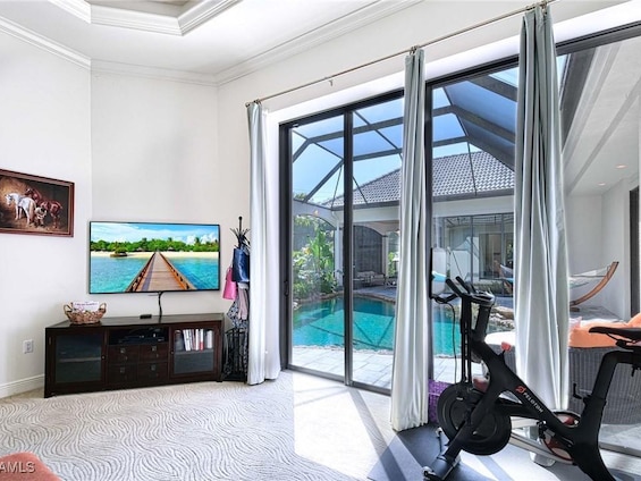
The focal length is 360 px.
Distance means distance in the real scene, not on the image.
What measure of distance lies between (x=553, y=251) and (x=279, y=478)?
2.11 metres

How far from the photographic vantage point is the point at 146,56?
385 cm

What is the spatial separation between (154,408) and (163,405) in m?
0.08

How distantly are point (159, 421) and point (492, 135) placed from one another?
337 cm

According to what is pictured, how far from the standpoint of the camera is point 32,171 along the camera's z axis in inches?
136

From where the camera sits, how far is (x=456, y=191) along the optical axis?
2.94 meters

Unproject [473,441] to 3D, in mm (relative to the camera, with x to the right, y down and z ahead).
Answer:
(888, 1167, 2101)

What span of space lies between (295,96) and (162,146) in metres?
1.66

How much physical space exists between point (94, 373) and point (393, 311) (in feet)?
9.22

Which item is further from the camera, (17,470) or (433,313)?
(433,313)

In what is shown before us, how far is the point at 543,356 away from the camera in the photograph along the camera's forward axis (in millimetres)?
2191

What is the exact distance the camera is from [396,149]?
10.7 feet

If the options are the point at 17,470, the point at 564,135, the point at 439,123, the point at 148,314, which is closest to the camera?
the point at 17,470

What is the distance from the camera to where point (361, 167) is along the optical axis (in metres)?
3.49

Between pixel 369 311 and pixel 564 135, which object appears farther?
pixel 369 311

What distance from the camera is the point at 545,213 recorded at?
7.26ft

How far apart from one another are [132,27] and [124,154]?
4.19ft

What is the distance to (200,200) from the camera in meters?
4.20

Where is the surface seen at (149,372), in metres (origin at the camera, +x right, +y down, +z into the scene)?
(-1.64, 1.27, 3.47)

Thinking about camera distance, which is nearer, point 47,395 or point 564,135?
point 564,135

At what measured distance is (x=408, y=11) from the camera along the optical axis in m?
2.87

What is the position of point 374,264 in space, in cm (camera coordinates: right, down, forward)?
(51, 23, 339)

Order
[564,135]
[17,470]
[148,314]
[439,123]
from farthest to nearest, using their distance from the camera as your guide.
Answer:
[148,314] → [439,123] → [564,135] → [17,470]
